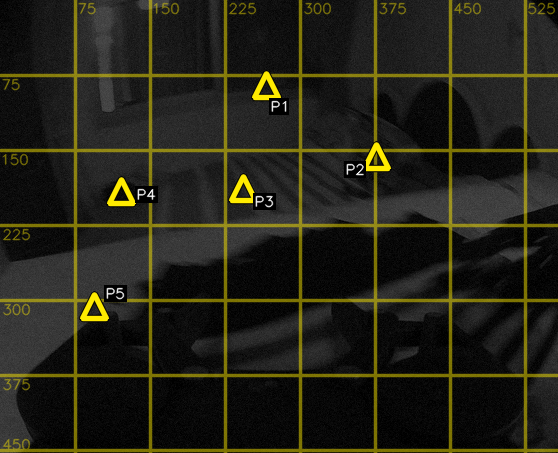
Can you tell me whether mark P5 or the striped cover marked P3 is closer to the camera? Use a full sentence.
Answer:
The nearer to the camera, of mark P5 and the striped cover marked P3, is mark P5.
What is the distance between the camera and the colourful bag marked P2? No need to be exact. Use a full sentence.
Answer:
The colourful bag marked P2 sits 1176 mm from the camera.
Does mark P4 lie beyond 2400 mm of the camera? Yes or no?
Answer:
no
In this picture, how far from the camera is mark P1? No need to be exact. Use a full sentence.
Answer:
The camera sees mark P1 at a depth of 1498 mm.
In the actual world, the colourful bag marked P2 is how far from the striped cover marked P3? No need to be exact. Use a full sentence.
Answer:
The direct distance between the colourful bag marked P2 and the striped cover marked P3 works out to 674 mm.
